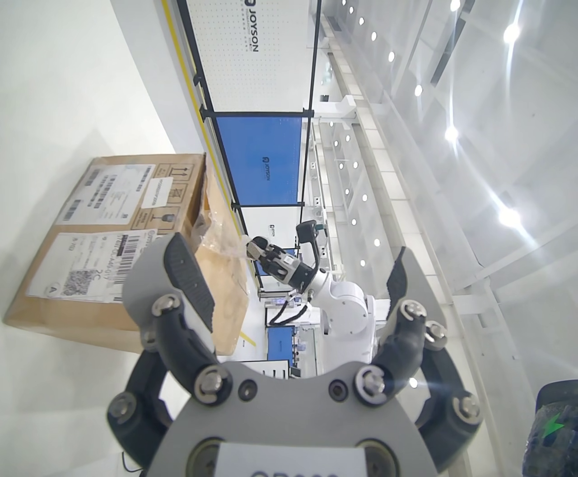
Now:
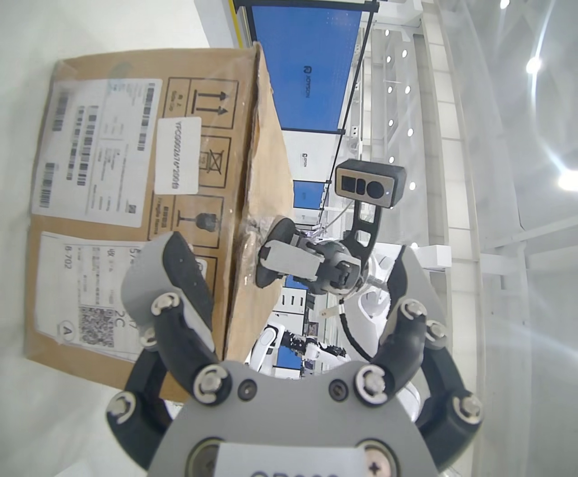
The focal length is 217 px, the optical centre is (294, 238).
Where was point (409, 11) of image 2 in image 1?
[345, 107]
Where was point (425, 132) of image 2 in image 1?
[376, 196]
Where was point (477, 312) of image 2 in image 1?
[467, 355]
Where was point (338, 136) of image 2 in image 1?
[299, 208]
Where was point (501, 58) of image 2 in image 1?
[424, 132]
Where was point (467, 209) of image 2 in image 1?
[428, 256]
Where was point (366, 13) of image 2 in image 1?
[307, 118]
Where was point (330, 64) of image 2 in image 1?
[285, 155]
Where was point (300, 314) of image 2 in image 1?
hidden
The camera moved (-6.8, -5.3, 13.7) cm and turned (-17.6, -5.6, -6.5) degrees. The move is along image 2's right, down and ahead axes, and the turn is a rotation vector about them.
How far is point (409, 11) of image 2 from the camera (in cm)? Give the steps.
Same point in image 1: (345, 107)
Lens distortion: too large to triangulate
Depth ≈ 438.1 cm
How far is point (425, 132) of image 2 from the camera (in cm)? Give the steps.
Same point in image 1: (376, 196)
Lens distortion: small
With the camera's turn undone = (376, 196) rotated by (17.6, 5.6, 6.5) degrees = (422, 129)
Parallax in x = 422 - 425 = -3 px, too small to triangulate
Depth ≈ 512.3 cm
